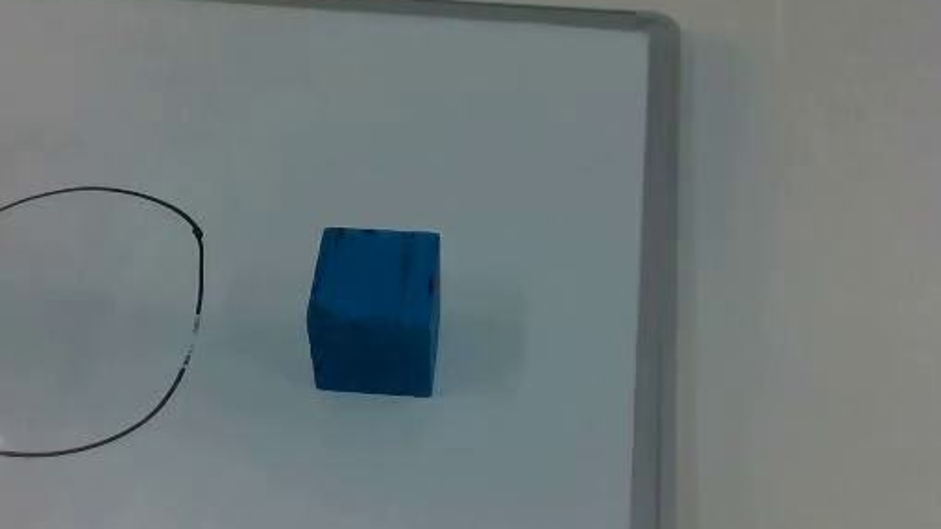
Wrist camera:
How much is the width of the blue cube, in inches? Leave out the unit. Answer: 2.0
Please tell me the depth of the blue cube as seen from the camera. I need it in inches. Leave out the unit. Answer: 16.9
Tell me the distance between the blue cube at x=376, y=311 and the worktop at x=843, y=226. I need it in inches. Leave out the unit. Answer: 9.5
